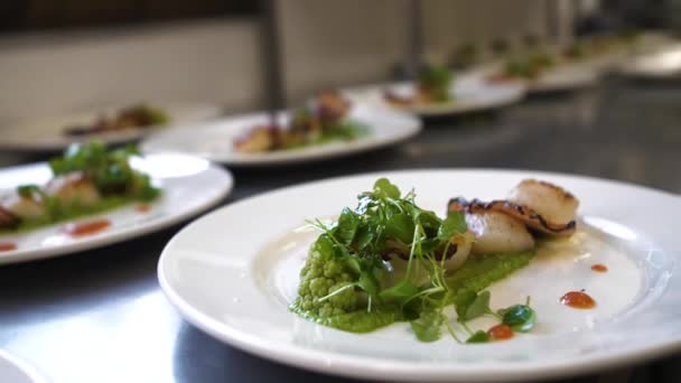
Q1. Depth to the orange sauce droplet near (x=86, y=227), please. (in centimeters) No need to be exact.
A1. 71

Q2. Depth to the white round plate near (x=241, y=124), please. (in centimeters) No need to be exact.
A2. 102

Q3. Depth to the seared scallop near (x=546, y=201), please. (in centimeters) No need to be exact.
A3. 63

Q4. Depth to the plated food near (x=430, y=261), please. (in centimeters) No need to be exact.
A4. 56

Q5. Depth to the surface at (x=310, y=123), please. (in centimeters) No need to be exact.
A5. 97

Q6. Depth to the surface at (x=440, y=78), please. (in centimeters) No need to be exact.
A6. 114

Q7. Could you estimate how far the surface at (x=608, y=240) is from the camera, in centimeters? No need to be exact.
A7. 62

